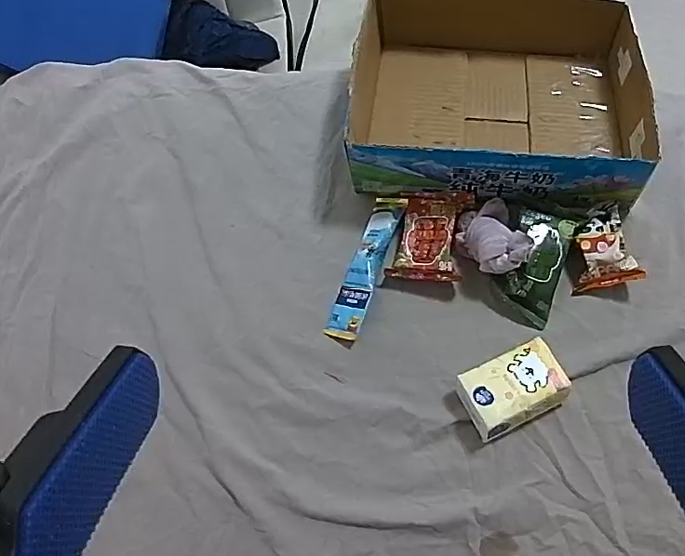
Of the grey soft toy at (x=493, y=244) and the open cardboard box at (x=501, y=99), the one nearer the lens is the grey soft toy.
A straight line from the open cardboard box at (x=501, y=99) to the yellow tissue pack at (x=515, y=388) would be 35 centimetres long.
Measured point to point, the spot at (x=553, y=381) and the counter at (x=128, y=239) are 48 centimetres apart.
The vector from the spot at (x=223, y=354) to the grey soft toy at (x=493, y=244) has a length of 29 centimetres.
Between the spot at (x=188, y=320) and the yellow tissue pack at (x=515, y=388), the nearer to the camera turns out to be the yellow tissue pack at (x=515, y=388).
The counter at (x=128, y=239) appears at a camera distance of 63 centimetres.
From where the picture was taken, the spot at (x=588, y=266) is about 54 centimetres away.
The z-distance from the camera to the spot at (x=553, y=381) is 47 centimetres.
